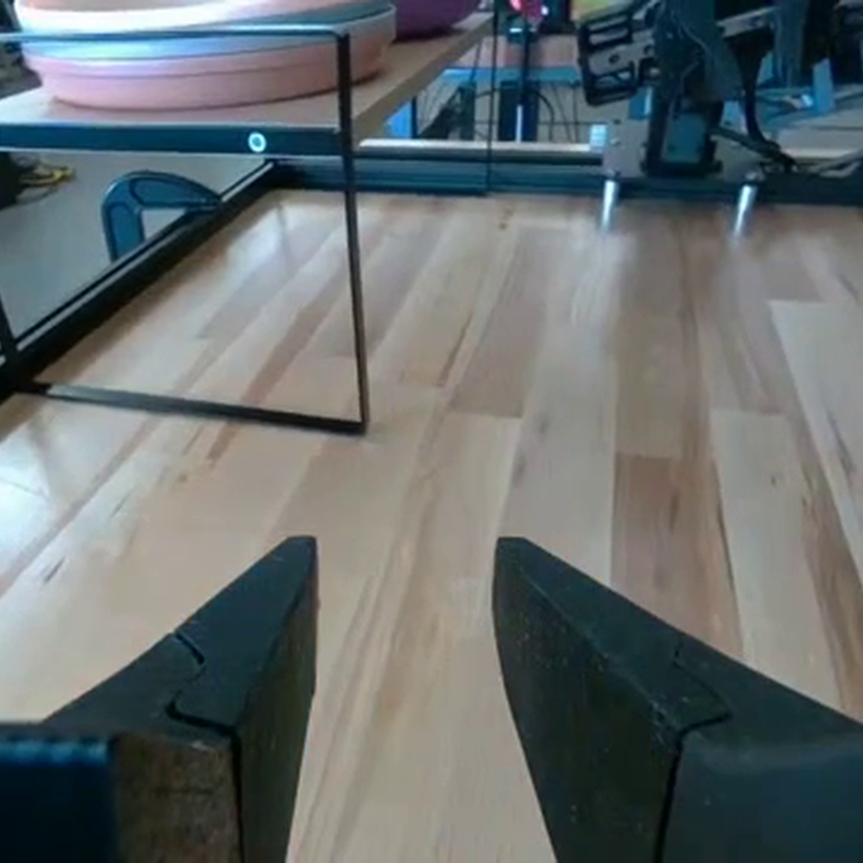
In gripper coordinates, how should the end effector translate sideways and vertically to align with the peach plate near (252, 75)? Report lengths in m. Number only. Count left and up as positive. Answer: 0.046, 0.085
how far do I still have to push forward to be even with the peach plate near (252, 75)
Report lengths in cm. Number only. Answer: 22.9
